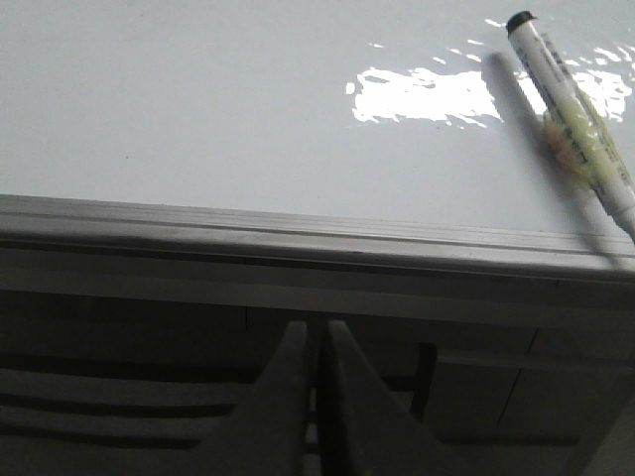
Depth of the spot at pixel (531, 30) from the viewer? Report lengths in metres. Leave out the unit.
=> 0.252
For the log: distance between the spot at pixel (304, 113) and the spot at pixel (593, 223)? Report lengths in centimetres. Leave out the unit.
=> 14.8
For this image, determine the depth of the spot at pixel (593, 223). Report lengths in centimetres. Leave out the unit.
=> 23.2
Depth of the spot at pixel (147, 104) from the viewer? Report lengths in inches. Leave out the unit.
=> 9.7
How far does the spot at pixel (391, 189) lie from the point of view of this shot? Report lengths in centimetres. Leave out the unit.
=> 23.7
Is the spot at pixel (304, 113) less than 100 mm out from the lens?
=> nope
